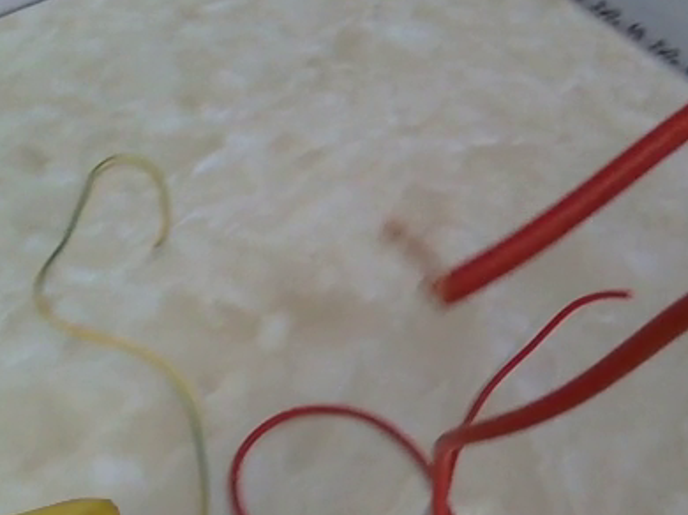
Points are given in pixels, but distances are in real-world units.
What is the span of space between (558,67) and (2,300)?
1.148ft

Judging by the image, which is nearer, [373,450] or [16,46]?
[373,450]

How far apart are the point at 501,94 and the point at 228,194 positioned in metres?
0.188

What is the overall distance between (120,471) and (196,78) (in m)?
0.206

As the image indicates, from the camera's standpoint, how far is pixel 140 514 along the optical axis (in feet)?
0.784

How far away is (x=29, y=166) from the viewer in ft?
1.031

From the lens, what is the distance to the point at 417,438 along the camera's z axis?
0.903 feet

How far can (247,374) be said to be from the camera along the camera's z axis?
27.7 cm

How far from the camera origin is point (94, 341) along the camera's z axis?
0.896 ft

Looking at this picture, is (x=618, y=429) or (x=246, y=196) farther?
(x=246, y=196)

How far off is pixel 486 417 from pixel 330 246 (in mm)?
104

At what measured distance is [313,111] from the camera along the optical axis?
0.373 metres

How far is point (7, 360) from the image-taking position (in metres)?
0.262

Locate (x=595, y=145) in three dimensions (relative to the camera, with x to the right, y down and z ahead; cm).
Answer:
(15.2, -6.8, 40.9)

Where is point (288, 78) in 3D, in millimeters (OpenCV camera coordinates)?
(-29, -96, 384)

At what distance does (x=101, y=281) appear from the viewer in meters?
0.289

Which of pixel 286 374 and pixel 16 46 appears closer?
pixel 286 374

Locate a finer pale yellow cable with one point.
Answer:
[129,346]
